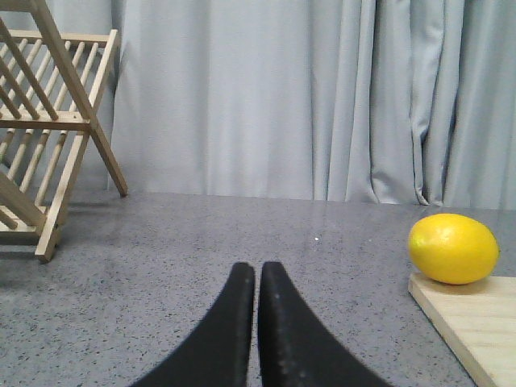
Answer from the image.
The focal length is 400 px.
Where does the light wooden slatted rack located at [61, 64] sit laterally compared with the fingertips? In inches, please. Left: 8 inches.
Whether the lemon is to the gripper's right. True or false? True.
